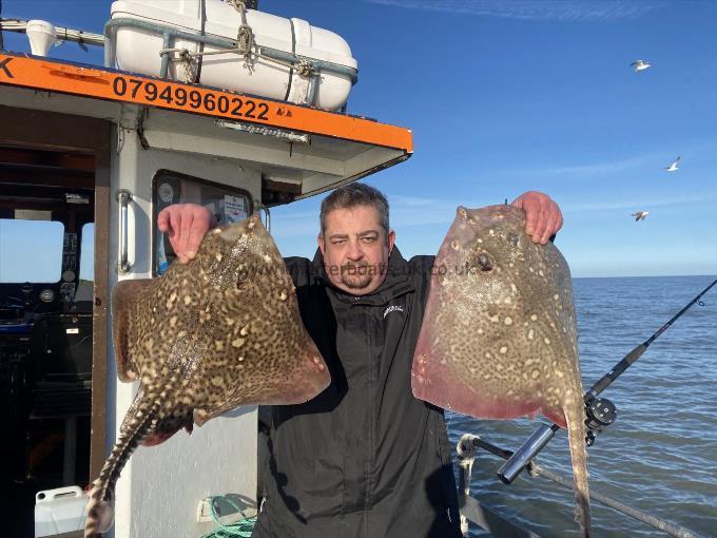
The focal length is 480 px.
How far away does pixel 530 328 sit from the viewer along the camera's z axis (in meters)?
2.28

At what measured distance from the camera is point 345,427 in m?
2.40

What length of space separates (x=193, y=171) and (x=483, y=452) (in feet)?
28.9

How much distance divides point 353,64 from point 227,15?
3.40 ft

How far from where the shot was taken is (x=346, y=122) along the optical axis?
380 centimetres

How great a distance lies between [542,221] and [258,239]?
136 centimetres

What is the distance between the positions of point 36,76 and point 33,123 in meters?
0.84

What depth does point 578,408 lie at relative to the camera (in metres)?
2.19

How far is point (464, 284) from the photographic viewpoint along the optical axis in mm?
2334

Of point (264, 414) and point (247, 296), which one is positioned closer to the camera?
point (247, 296)

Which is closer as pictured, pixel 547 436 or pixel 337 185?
pixel 547 436

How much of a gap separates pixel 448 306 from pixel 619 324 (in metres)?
32.7

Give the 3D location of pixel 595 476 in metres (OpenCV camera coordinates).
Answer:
(4.60, 4.02, 9.35)

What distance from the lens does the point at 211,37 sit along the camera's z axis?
3.37 m

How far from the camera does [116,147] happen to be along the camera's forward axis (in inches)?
153

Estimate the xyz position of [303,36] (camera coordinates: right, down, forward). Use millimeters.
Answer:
(-428, -1798, 3725)

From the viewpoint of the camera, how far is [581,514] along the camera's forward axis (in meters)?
1.87

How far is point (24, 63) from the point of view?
2.83 m

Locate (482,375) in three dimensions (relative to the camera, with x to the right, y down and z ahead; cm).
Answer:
(59, 50, 228)

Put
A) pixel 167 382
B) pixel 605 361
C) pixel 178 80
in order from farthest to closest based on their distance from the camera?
pixel 605 361 > pixel 178 80 > pixel 167 382

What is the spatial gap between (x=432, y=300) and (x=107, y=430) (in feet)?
9.79

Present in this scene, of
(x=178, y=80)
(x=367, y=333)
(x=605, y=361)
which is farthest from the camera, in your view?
(x=605, y=361)

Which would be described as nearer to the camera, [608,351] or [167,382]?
[167,382]
